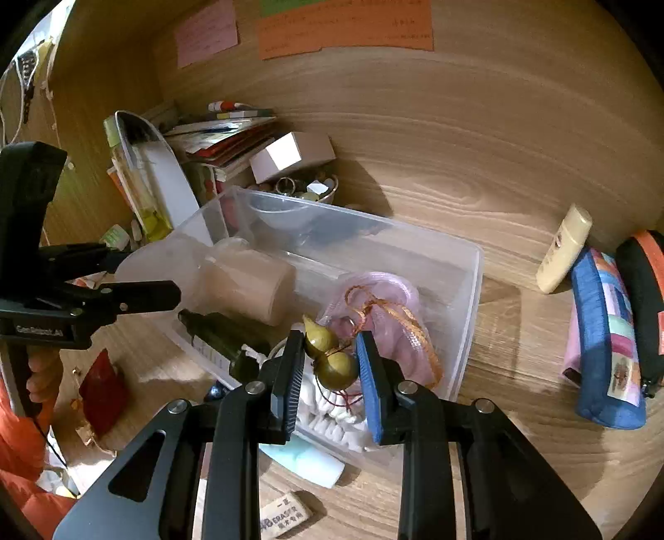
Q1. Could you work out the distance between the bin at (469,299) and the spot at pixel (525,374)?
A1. Taking depth into account, the bin at (469,299) and the spot at pixel (525,374) are 11.3 cm apart.

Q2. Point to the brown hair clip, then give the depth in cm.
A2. This image doesn't seem to have a brown hair clip in it.

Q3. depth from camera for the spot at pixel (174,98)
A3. The camera sees the spot at pixel (174,98) at a depth of 31.9 cm.

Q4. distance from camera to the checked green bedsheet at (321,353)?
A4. I can't find the checked green bedsheet in this picture.

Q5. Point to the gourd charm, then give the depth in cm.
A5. (329,353), 11.2 cm

